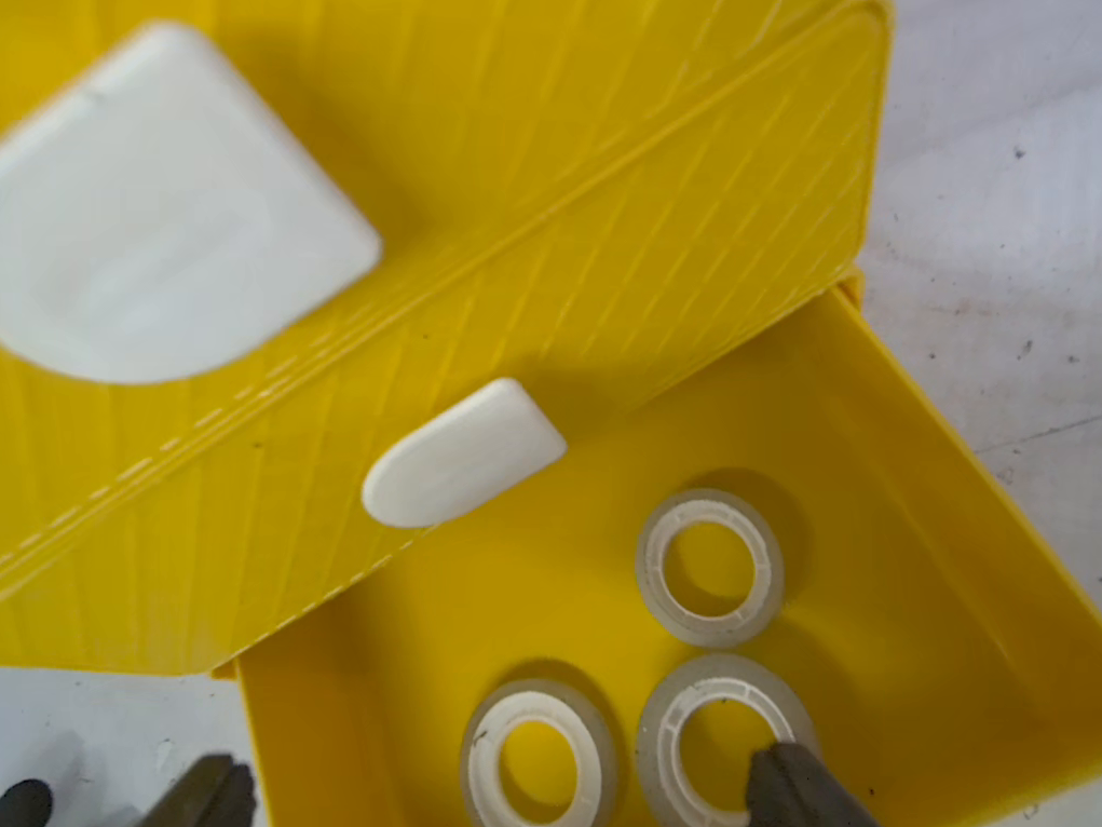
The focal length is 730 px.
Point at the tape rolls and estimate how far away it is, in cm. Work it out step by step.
Location: (711, 626)
Edges: (643, 595), (777, 542)
Span in the image = sqrt((777 - 643)**2 + (595 - 542)**2) = 144 px
Actual span ~ 4.1 cm
Distance = focal length * actual span / span in the image = 730 * 4.1 / 144 = 20.8 cm
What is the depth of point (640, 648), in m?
0.220
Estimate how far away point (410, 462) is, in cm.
12.9
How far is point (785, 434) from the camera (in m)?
0.226
